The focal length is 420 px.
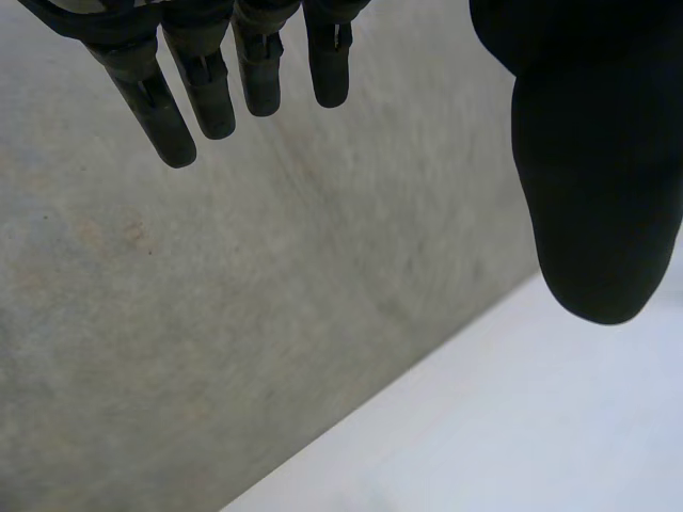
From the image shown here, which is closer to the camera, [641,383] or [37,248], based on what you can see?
[641,383]

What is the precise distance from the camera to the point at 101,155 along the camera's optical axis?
0.586 m

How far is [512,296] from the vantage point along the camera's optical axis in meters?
0.689

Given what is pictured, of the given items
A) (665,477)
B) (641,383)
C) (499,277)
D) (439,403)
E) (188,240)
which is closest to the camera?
(665,477)

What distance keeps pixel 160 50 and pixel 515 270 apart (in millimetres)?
693

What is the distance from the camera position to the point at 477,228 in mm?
755

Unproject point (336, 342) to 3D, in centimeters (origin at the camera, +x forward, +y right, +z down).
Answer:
(67.1, -0.9, 13.3)

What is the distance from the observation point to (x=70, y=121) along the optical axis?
0.577 meters

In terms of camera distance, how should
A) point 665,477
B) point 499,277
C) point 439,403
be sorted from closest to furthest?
1. point 665,477
2. point 439,403
3. point 499,277

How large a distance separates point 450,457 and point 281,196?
1.418 ft

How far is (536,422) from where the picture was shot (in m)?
0.396

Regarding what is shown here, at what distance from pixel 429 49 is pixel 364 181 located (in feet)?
0.913

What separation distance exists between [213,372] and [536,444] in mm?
437

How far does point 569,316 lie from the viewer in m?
0.527

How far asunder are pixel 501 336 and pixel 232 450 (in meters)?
0.425

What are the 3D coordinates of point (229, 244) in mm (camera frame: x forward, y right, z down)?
(631, -169, -22)

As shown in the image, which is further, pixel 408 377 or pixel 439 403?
pixel 408 377

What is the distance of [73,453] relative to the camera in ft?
1.833

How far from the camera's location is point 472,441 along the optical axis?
16.79 inches

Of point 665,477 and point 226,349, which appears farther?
point 226,349

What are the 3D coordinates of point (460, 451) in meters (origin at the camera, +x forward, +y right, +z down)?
(0.423, 0.120, 0.195)

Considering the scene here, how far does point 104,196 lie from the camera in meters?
0.585

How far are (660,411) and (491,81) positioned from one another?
25.19 inches
